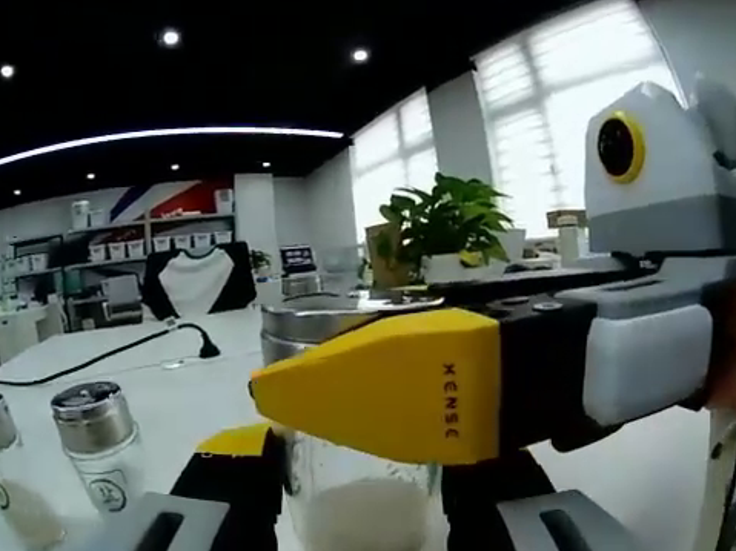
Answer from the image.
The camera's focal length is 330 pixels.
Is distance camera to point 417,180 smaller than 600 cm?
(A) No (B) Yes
B
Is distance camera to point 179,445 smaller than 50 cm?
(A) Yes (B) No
A
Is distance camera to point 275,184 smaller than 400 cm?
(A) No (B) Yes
A
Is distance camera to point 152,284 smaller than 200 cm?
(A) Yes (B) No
A
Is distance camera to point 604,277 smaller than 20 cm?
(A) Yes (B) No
A
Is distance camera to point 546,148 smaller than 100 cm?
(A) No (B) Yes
A
